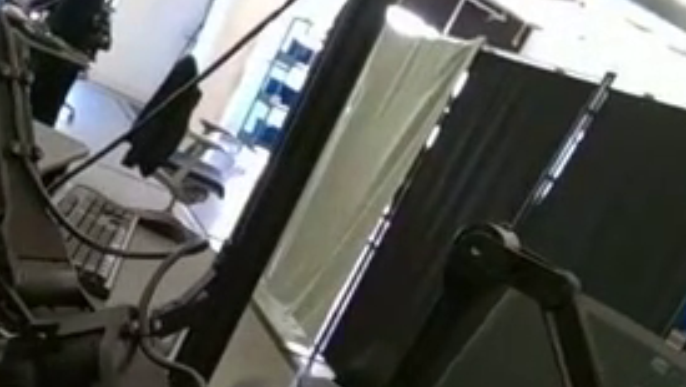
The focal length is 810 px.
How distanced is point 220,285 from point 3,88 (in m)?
0.309

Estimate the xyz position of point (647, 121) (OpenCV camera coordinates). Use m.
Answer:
(1.035, -0.241, 3.035)

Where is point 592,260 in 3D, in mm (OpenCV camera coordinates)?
(844, 241, 2952)

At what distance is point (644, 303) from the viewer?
2715 millimetres

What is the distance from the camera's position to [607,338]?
1852 mm

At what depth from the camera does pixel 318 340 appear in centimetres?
398.6

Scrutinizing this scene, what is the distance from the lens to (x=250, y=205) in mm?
806

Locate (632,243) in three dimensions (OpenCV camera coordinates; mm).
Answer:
(939, 174, 2851)

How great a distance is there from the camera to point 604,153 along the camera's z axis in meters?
3.123

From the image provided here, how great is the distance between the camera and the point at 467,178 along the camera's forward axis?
11.939 ft

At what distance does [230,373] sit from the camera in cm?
350.8

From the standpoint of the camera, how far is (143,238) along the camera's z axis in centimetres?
142.7

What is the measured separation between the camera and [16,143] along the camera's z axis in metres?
0.567
